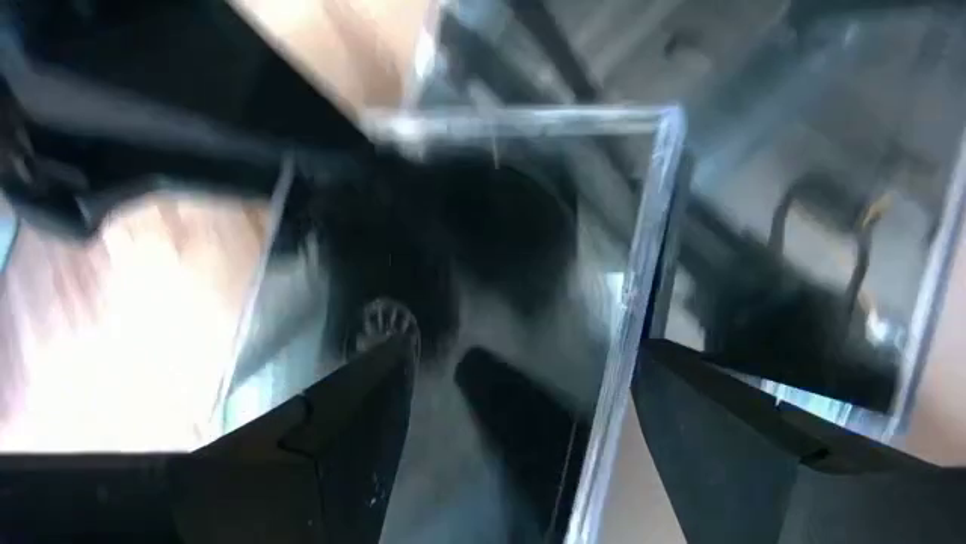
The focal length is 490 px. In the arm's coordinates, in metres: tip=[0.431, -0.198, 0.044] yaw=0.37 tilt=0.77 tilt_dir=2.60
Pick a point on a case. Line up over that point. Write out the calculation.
Case: pixel (498, 241)
Going straight down, the gripper lands at: (567, 366)
Offset right in the image ≈ -0.016 m
Offset up in the image ≈ 0.035 m
Image right, in the arm's axes = (cos(yaw), sin(yaw)) = (cos(0.37), sin(0.37)) = (0.932, 0.362)
Image up, in the arm's axes = (-sin(yaw), cos(yaw)) = (-0.362, 0.932)
Move = offset right × image right + offset up × image up = -0.016 × (0.932, 0.362) + 0.035 × (-0.362, 0.932) = (-0.028, 0.027) m
New position = tip + move = (0.431, -0.198) + (-0.028, 0.027) = (0.403, -0.171) m
Length of the move = √((-0.028)² + 0.027²) = 0.039 m
Lined up before the move (within 0.02 m)? 0.039 ≥ 0.02, so no
